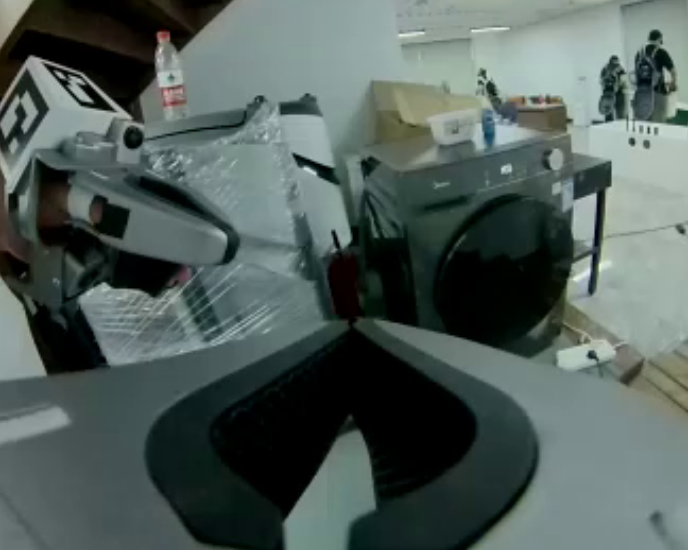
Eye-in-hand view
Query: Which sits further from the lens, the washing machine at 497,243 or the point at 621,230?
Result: the point at 621,230
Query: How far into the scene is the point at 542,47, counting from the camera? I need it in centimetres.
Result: 395.6 cm
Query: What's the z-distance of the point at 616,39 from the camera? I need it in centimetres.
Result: 313.0 cm
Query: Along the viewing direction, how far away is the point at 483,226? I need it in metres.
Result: 0.824 m
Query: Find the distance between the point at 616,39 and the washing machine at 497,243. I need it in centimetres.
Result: 566.4 cm
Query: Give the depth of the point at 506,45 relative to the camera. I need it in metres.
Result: 4.342 m
